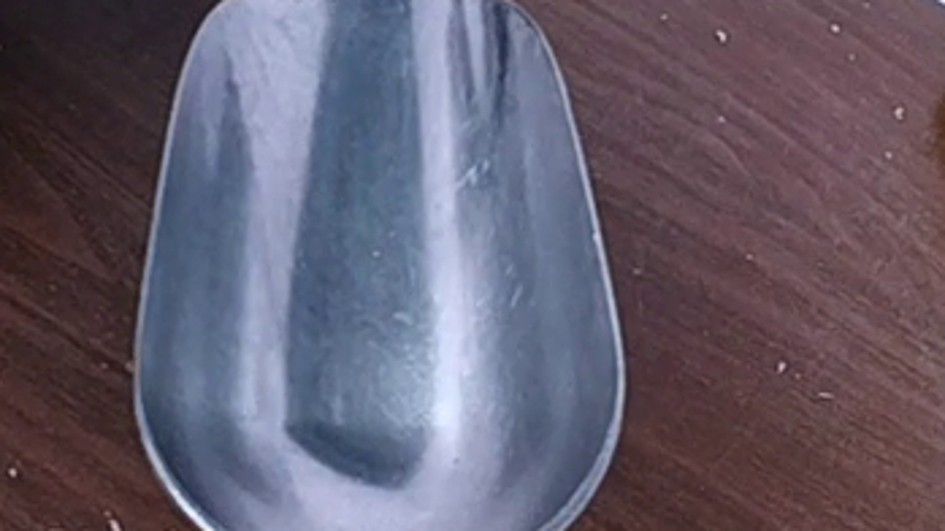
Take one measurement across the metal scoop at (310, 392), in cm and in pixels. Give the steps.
True span: about 5.8 cm
Edges: (136, 392), (621, 392)
Span in pixels = 621 - 136 = 485 px
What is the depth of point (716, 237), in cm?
36.0
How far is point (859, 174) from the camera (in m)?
0.40
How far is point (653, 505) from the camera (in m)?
0.29
